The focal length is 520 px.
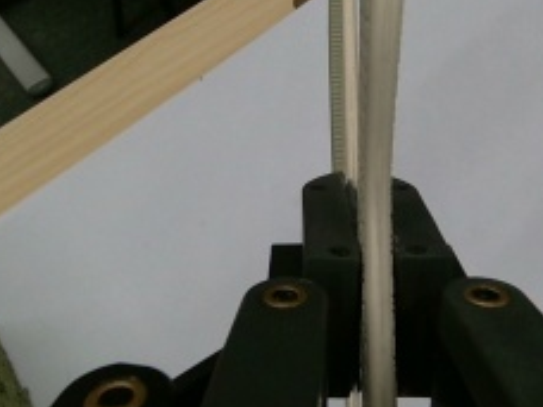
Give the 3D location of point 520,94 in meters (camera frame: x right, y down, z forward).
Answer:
(0.184, -0.081, 0.367)

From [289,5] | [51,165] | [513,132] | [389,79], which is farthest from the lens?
[289,5]

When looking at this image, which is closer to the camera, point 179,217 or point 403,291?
point 403,291

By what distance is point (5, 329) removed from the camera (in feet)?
1.096

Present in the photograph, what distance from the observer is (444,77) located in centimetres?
38.6

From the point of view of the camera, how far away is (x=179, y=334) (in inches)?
12.34

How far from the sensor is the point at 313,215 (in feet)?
0.324

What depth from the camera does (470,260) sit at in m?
0.307

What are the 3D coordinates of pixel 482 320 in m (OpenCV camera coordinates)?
(0.029, 0.016, 0.068)

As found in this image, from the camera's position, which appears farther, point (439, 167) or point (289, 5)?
point (289, 5)

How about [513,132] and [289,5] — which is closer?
[513,132]

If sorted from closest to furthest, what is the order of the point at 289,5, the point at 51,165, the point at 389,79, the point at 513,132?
the point at 389,79 → the point at 513,132 → the point at 51,165 → the point at 289,5

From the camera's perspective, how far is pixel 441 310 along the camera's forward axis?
0.075m

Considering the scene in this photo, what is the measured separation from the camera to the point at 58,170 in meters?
0.417

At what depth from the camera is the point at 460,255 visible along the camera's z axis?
1.013 ft

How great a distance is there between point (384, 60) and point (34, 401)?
30.9cm

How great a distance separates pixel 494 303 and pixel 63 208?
35.3 cm

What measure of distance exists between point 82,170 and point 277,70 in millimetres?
166

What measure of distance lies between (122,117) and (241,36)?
126 mm

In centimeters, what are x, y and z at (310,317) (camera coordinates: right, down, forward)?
(0.6, 1.6, 7.1)

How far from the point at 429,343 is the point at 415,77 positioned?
34.0 centimetres

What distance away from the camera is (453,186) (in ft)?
1.102

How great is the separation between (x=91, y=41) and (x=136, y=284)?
4.000 ft
